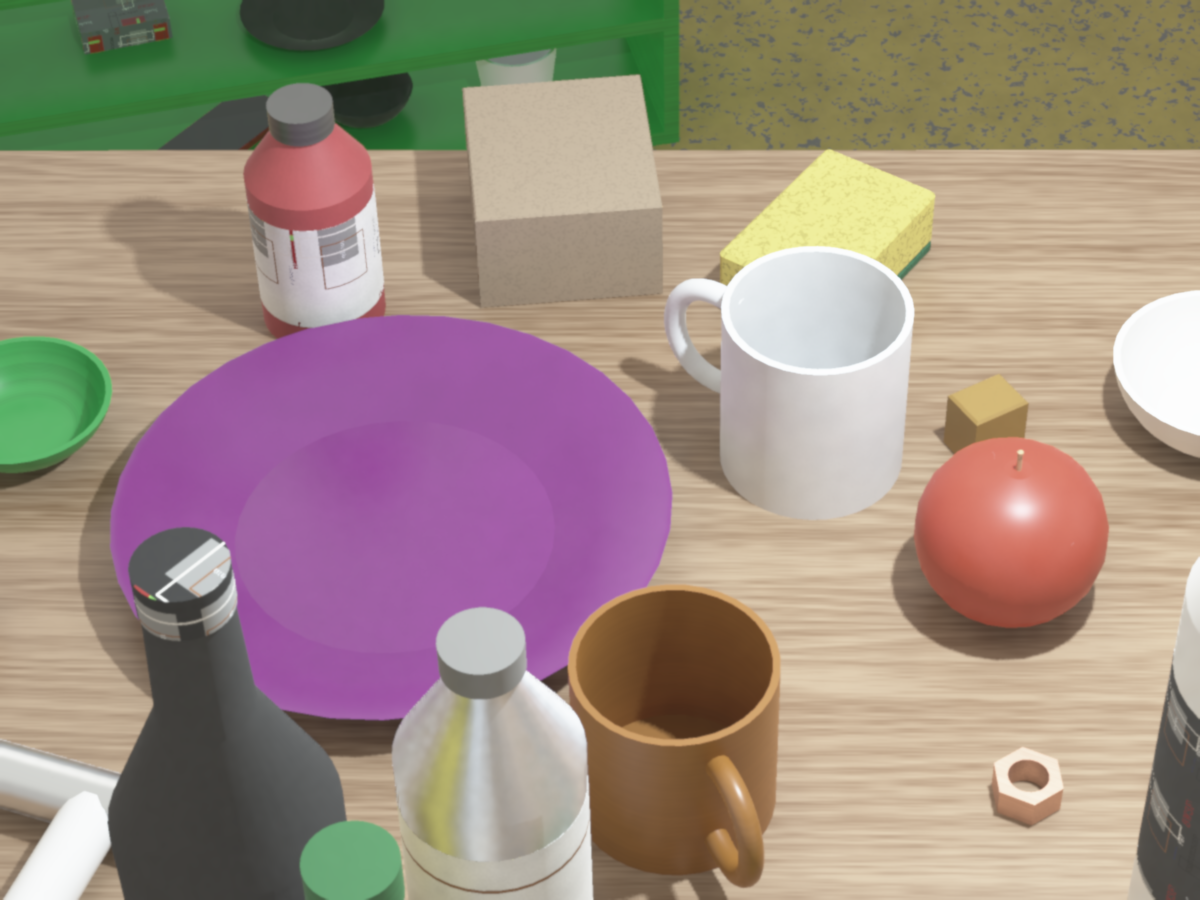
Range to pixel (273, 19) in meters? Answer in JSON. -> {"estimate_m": 2.66}
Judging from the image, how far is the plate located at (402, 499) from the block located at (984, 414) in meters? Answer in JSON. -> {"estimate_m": 0.26}
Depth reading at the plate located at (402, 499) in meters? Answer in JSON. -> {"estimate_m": 1.24}
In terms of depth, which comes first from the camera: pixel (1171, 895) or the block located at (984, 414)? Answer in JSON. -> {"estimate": "pixel (1171, 895)"}
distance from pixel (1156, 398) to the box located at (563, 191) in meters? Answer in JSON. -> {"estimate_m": 0.29}
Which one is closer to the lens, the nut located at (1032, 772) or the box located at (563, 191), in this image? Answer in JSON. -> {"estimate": "nut"}
